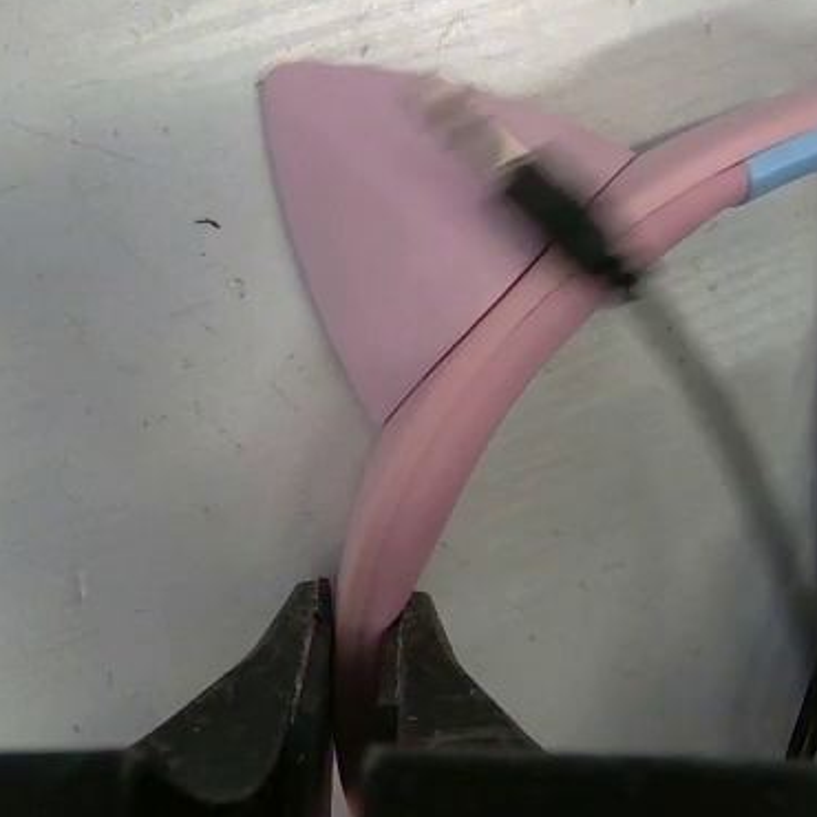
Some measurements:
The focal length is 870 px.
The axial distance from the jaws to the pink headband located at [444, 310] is 1cm.
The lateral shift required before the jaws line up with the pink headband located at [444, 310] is 1cm to the right.
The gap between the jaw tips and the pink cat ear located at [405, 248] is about 6cm.
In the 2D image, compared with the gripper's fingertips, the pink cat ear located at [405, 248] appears higher.
